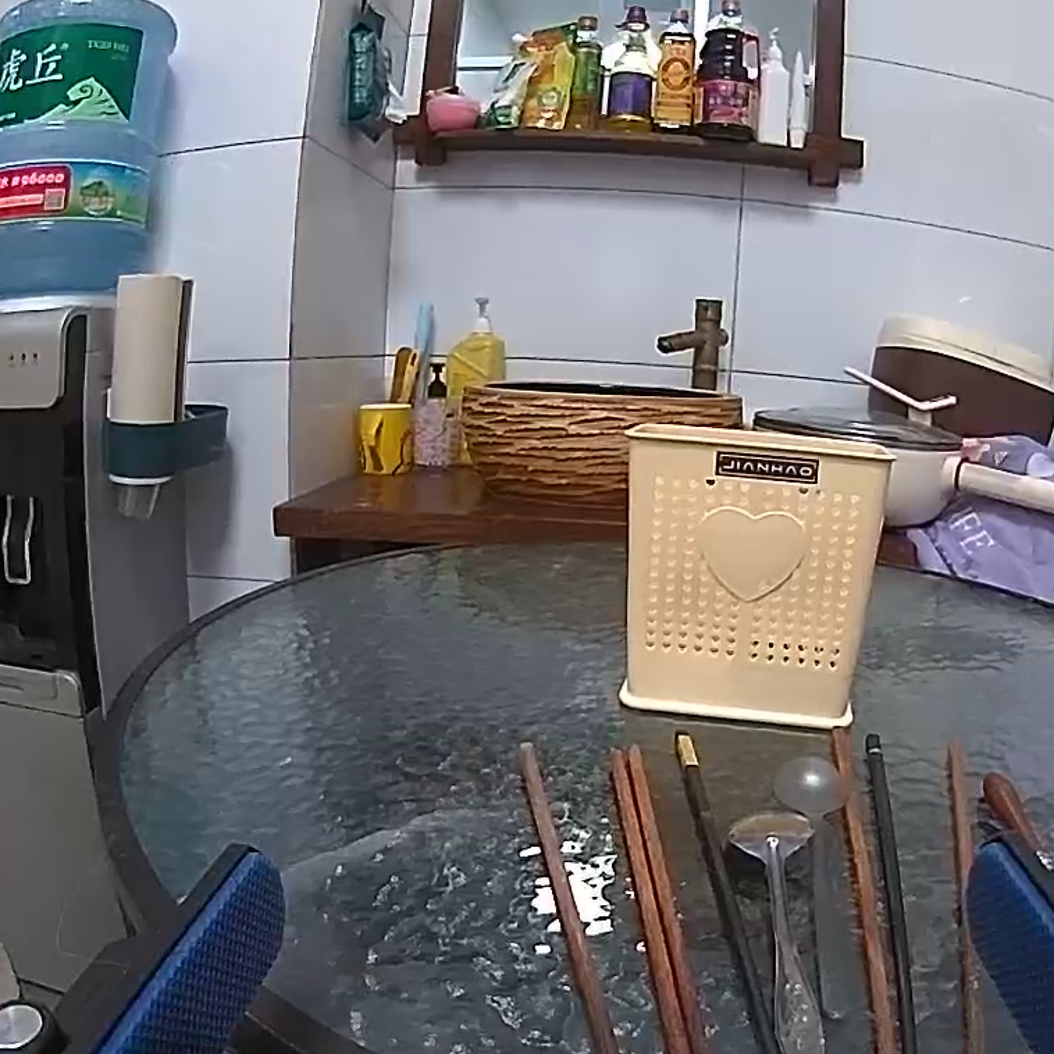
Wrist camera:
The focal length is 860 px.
> With the brown chopstick seen at (531, 772) as the goal, is the required motion of the cream perforated utensil holder seen at (755, 534) to the left or to the right in the image?
left
> So if the thin wooden chopstick seen at (957, 759) were to go to where the cream perforated utensil holder seen at (755, 534) is, what's that move in the camera's left/right, up/down and forward/back? Use cm.
left 11.1 cm, then up 12.0 cm, then forward 1.3 cm
> Is the cream perforated utensil holder seen at (755, 534) narrower than a width of 8 cm? Return a boolean.
false
